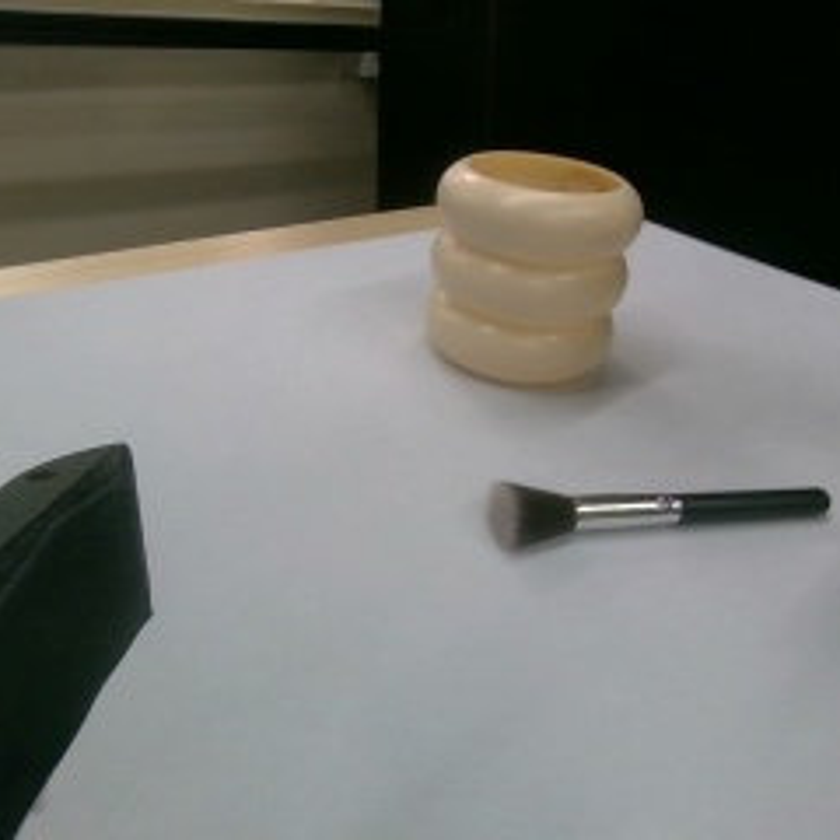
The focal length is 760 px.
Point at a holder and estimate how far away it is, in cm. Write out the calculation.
Position in the image: (530, 264)
Endpoints: (433, 257), (624, 281)
Span in pixels = √((624 − 433)² + (281 − 257)²) = 193 px
True span ≈ 9.5 cm
Depth = focal length × true span / span in pixels = 760 × 9.5 / 193 = 37.4 cm
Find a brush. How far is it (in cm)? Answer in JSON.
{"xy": [649, 516], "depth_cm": 29.3}
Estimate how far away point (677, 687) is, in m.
0.23
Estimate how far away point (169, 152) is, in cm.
154.0
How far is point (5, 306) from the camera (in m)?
0.41
